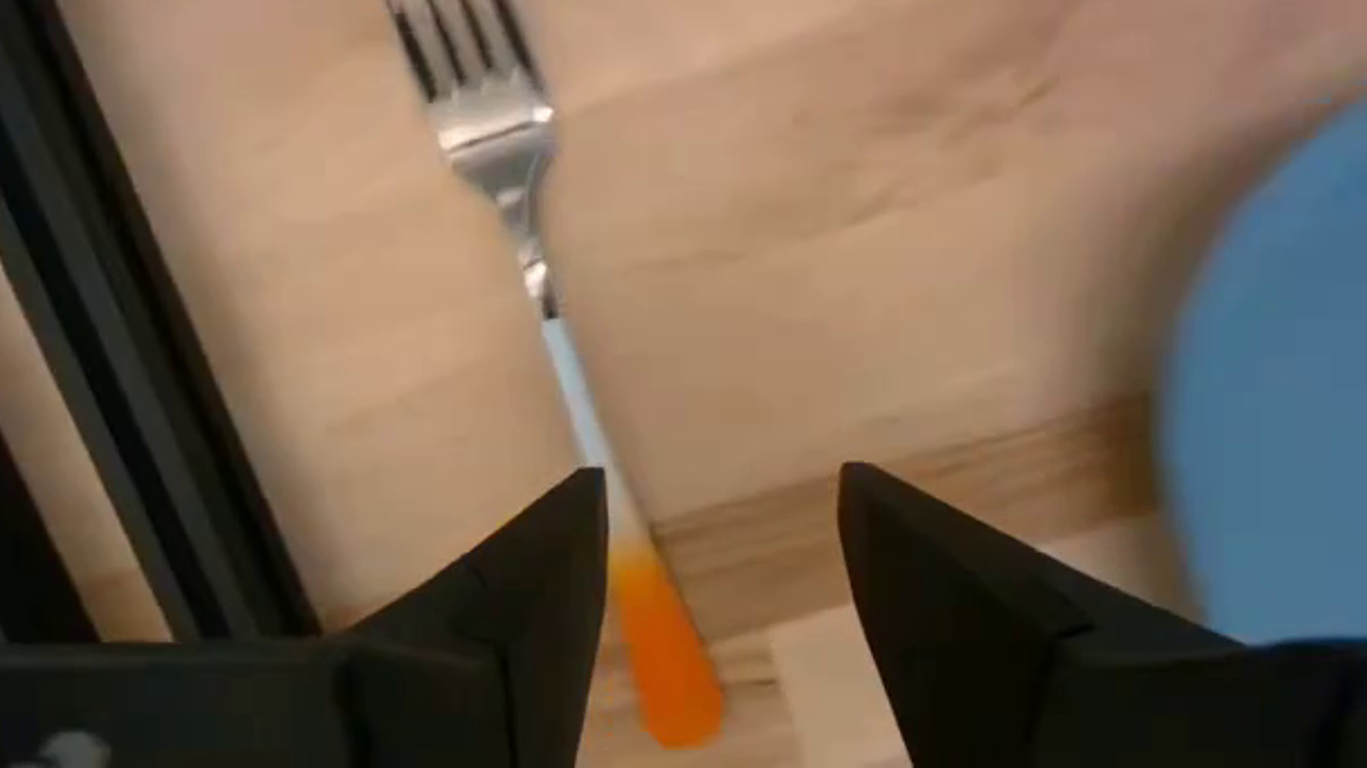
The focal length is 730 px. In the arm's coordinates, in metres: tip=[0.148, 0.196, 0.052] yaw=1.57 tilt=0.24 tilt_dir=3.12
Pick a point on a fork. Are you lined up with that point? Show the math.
Fork: pixel (519, 225)
Going straight down, the gripper lands at: (699, 427)
Offset right in the image ≈ -0.040 m
Offset up in the image ≈ 0.046 m
Image right, in the arm's axes = (cos(yaw), sin(yaw)) = (cos(1.57), sin(1.57)) = (0.001, 1.000)
Image up, in the arm's axes = (-sin(yaw), cos(yaw)) = (-1.000, 0.001)
Move = offset right · image right + offset up · image up = -0.040 · (0.001, 1.000) + 0.046 · (-1.000, 0.001) = (-0.046, -0.040) m
Goal = tip + move = (0.148, 0.196) + (-0.046, -0.040) = (0.102, 0.156) m
Distance to move = √((-0.046)² + (-0.040)²) = 0.061 m
Lined up (within 0.02 m)? 0.061 ≥ 0.02, so no
